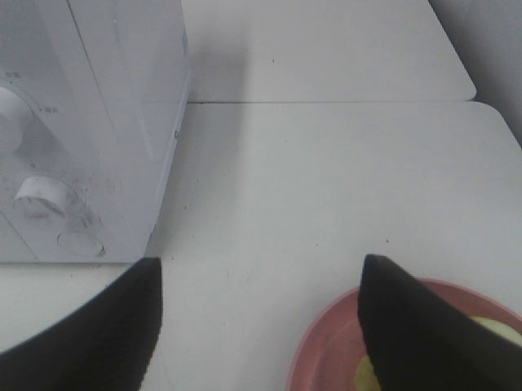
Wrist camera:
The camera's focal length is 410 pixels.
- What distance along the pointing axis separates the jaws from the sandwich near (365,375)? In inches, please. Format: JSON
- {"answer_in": 5}
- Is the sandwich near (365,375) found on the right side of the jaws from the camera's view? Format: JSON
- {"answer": true}
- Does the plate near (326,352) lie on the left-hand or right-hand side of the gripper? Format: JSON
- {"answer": "right"}
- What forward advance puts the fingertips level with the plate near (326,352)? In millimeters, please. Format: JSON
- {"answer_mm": 142}
